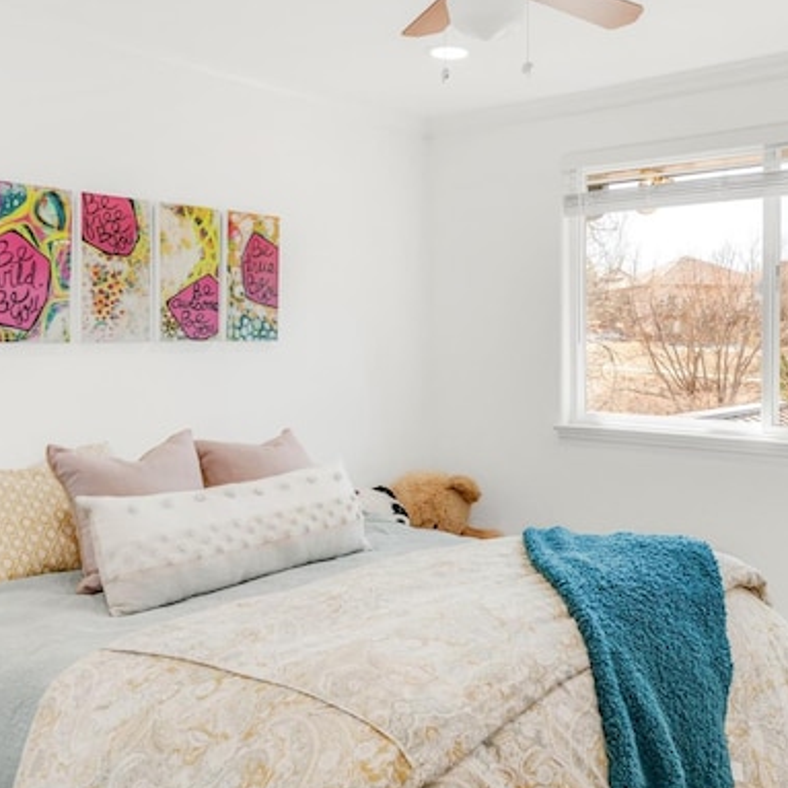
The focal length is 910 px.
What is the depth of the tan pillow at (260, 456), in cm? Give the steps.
Endpoints: (199, 466), (305, 449)
Real size ≈ 34.4 cm
Size in the image = √((305 − 199)² + (466 − 449)²) = 107 px
Depth = focal length × real size / size in the image = 910 × 34.4 / 107 = 292.6 cm
